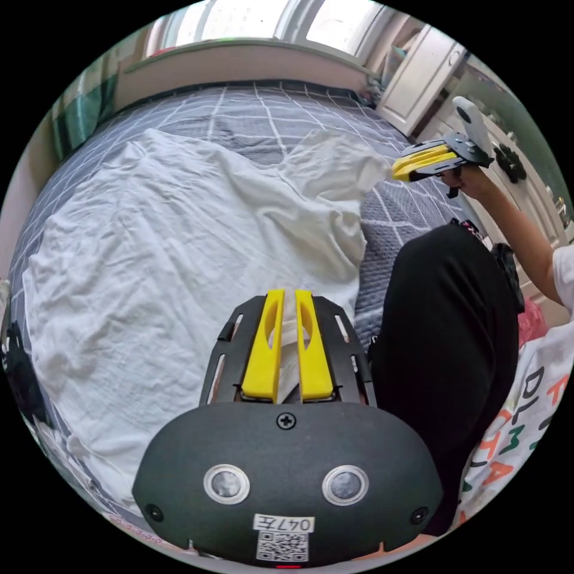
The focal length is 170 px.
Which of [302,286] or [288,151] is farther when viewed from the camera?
[288,151]

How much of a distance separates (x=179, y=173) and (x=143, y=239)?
16.4 centimetres

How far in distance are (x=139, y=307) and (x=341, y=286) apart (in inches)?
11.10

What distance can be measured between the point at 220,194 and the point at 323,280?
0.745 ft

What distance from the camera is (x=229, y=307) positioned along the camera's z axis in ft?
0.652

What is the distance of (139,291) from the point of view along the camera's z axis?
6.69 inches

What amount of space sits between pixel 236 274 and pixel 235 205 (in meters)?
0.124

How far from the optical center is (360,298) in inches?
9.61

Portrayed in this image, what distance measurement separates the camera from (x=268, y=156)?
0.313 m

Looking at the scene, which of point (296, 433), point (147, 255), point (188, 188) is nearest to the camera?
point (296, 433)

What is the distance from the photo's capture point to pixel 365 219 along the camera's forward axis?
0.300 meters

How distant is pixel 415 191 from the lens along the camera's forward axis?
0.435 m

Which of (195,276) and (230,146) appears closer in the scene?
(195,276)

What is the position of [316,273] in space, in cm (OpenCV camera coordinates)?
(4.0, -2.5, 23.9)

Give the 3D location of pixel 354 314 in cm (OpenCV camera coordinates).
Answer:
(9.7, 3.4, 23.5)

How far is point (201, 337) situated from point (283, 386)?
11.4 centimetres

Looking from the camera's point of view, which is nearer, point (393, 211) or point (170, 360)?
point (170, 360)

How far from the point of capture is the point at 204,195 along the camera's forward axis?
0.241 m

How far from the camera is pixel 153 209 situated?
207mm

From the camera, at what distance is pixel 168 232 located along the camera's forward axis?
20.5cm

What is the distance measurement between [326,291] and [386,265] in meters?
0.139

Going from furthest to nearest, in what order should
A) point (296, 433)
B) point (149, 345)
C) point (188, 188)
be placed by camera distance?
1. point (188, 188)
2. point (149, 345)
3. point (296, 433)

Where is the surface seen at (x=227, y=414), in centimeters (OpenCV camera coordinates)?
(-2.1, 4.3, 4.7)
